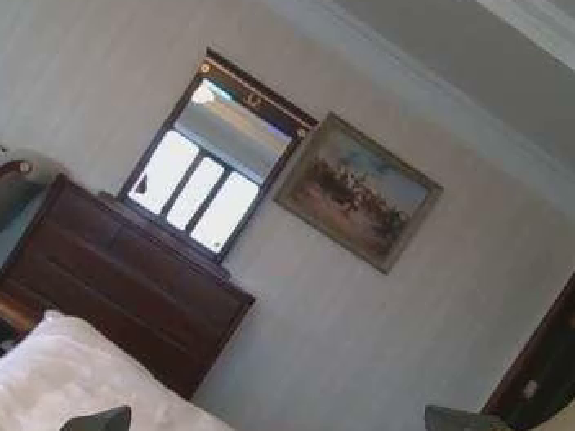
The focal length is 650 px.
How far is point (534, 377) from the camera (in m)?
3.651
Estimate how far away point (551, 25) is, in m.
2.689
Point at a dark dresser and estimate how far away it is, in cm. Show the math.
Location: (90, 262)
Edge pixels: (29, 227), (224, 344)
Size in pixels = √((224 - 29)² + (344 - 227)²) = 227 px
Actual size ≈ 111.3 cm
Depth = focal length × actual size / size in pixels = 650 × 111.3 / 227 = 318.7 cm
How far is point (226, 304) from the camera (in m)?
3.213
